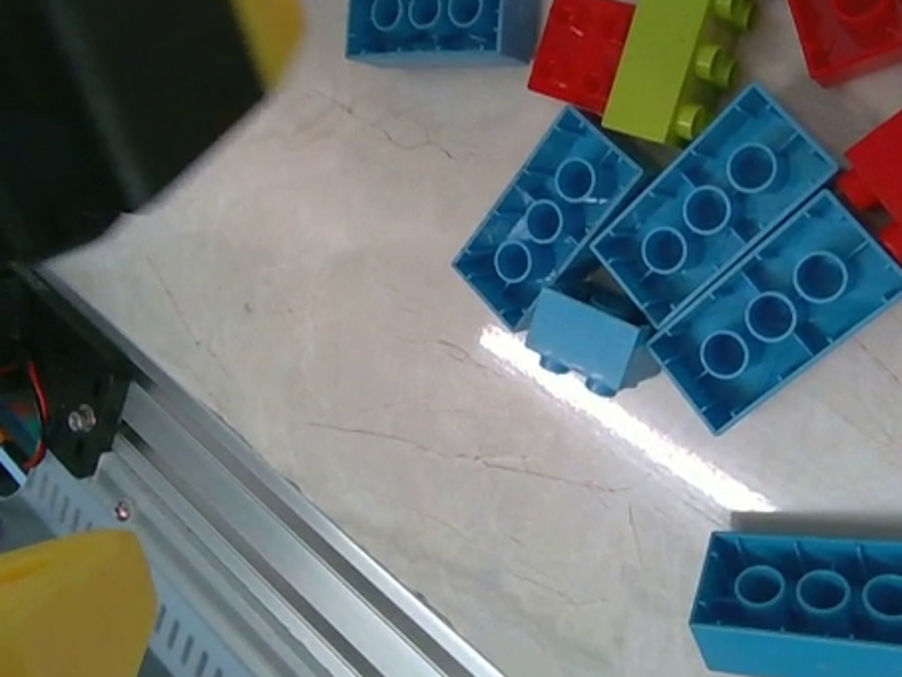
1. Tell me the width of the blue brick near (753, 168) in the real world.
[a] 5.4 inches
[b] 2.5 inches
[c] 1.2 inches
c
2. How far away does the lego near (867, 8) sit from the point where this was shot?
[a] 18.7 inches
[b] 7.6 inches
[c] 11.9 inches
b
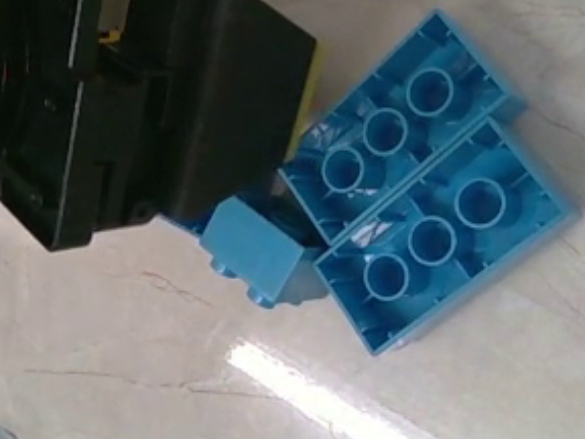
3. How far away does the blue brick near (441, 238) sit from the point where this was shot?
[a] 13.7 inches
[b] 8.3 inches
b
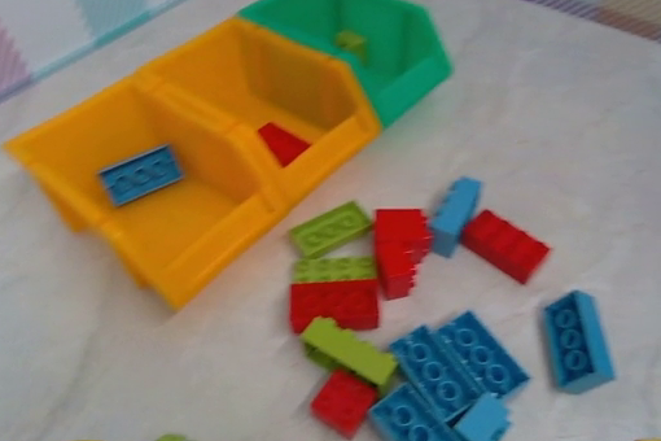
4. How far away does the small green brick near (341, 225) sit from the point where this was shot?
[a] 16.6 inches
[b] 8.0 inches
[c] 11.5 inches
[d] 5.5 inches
a
